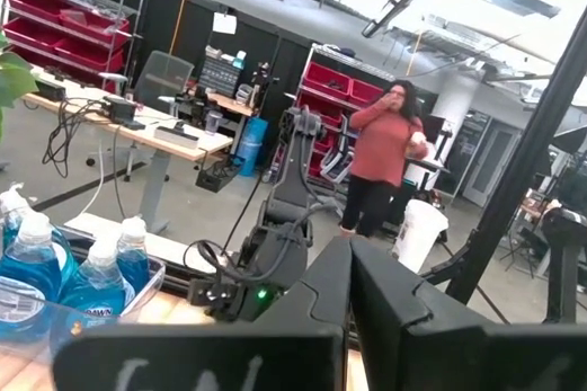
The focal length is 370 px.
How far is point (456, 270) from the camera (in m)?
0.647
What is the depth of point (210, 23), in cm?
436.6
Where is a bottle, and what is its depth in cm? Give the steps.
Location: (26, 273)
Edges: (10, 340), (42, 214)
Apparent span = sqrt((42 - 10)^2 + (340 - 214)^2) = 130 px
Actual span ≈ 16.5 cm
Distance from the camera = focal length * actual span / apparent span = 370 * 16.5 / 130 = 47.0 cm
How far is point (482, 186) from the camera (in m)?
5.001
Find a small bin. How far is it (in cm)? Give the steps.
Location: (323, 80)
Edges: (307, 73), (349, 90)
Apparent span = sqrt((349 - 307)^2 + (90 - 73)^2) = 45 px
Actual span ≈ 54.5 cm
Distance from the camera = focal length * actual span / apparent span = 370 * 54.5 / 45 = 448.1 cm
